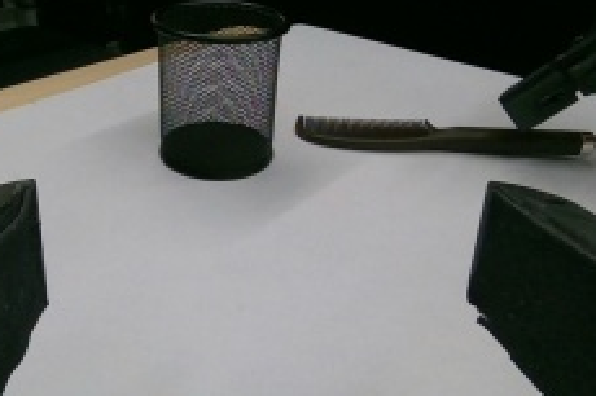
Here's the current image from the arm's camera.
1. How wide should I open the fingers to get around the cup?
74 millimeters
